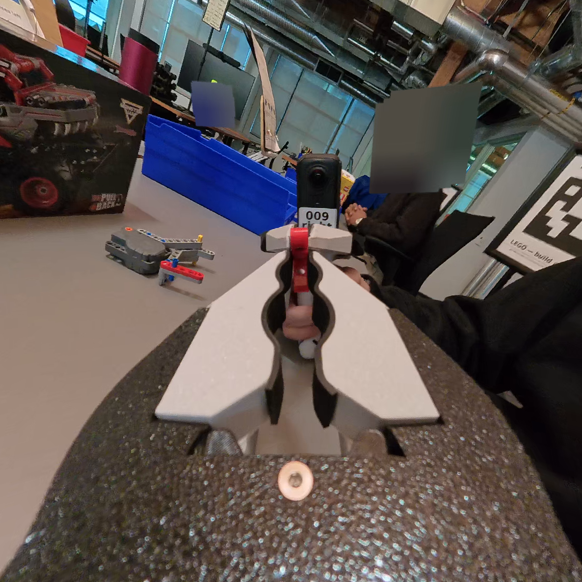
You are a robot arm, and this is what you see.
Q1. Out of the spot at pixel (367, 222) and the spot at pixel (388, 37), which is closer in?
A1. The spot at pixel (367, 222).

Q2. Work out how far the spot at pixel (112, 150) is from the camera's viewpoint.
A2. Around 0.305 m.

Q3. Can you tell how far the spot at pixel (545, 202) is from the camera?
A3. Around 0.687 m.

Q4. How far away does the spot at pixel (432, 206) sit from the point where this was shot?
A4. Around 1.133 m.

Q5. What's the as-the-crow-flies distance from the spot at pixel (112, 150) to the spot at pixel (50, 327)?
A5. Around 0.212 m.

